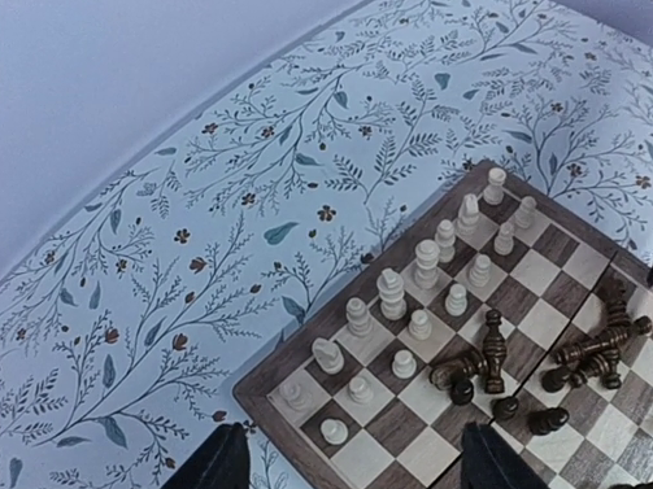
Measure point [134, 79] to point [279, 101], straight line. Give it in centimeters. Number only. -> 17.4
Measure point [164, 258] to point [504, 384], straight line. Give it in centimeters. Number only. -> 31.4
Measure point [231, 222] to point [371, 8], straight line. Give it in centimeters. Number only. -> 39.0
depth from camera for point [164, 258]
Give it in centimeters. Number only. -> 40.5
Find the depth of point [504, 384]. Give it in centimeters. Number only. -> 26.2
